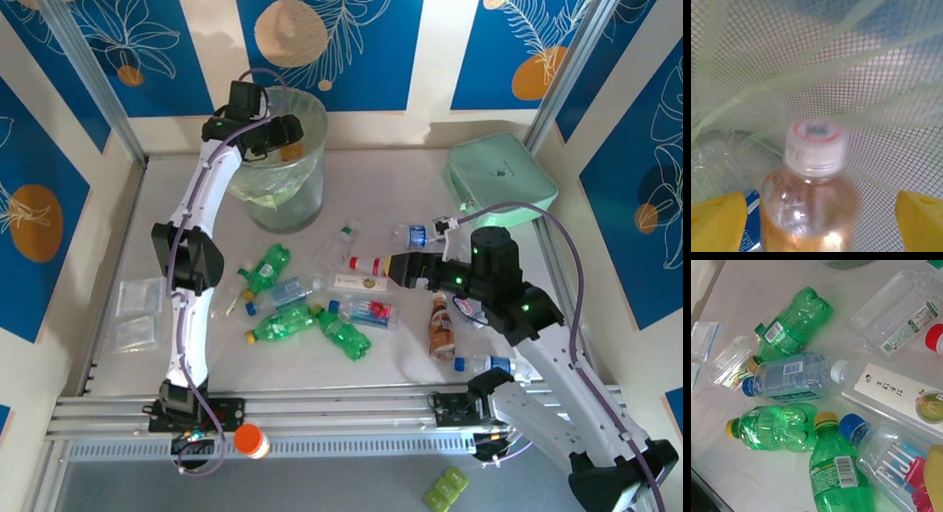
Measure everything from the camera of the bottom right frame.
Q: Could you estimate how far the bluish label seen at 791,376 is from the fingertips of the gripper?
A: about 0.301 m
